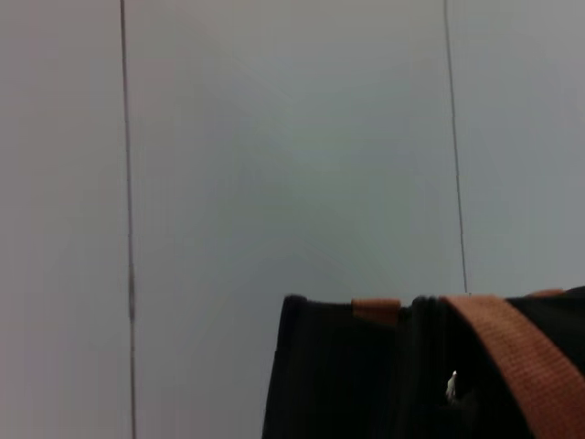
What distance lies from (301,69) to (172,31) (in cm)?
13.2

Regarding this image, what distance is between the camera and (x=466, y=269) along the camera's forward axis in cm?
68.8

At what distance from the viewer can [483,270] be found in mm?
707

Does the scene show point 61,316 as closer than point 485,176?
Yes

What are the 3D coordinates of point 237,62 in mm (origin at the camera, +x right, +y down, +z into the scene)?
(-48, -155, 541)

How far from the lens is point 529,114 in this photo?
77.1cm

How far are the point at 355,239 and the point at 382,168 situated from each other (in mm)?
87

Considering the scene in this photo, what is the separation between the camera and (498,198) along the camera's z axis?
0.72 m

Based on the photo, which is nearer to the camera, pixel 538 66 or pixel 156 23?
pixel 156 23

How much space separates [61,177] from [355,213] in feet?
0.95

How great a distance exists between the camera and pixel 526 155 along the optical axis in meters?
0.76

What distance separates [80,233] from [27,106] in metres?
0.12

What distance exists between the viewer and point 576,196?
32.48 inches

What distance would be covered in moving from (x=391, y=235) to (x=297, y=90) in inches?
7.50

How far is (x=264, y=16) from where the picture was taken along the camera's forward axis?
1.843ft

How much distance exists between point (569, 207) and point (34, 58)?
0.72m

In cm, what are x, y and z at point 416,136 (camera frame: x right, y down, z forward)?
(15.0, -9.9, 64.6)

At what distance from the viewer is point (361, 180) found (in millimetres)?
601

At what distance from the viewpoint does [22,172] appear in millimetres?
479

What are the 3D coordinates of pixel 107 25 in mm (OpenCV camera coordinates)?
(-162, -179, 510)
